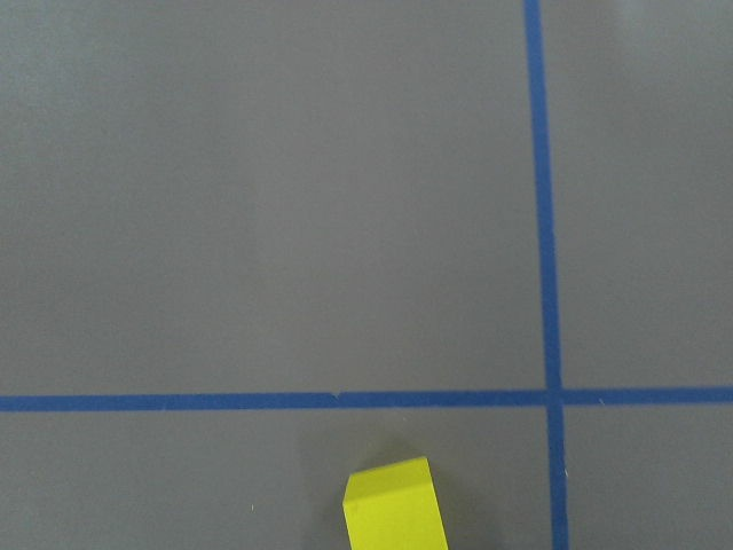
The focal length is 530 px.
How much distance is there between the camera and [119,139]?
0.340 m

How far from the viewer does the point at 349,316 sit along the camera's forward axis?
0.332m

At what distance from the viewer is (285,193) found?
335mm

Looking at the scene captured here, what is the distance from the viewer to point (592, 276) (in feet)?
1.071

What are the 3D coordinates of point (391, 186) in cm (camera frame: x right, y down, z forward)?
(1.5, -5.7, 33.2)

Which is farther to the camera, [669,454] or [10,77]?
[10,77]

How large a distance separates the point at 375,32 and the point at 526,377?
0.771 feet

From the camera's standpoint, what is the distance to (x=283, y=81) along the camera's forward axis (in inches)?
13.26

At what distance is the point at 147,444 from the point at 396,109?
26.3cm

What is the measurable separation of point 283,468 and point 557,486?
0.552ft

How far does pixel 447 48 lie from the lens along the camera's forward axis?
333 millimetres

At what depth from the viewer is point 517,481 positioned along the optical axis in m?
0.325

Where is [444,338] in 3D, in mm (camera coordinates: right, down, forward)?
(49, 38, 329)

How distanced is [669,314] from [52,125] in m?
0.407

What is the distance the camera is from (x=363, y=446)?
12.96 inches

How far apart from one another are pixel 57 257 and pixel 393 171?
221mm

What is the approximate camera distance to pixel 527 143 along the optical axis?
329mm

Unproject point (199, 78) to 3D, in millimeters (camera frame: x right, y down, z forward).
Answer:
(-106, -127, 339)

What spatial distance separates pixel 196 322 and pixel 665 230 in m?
0.296
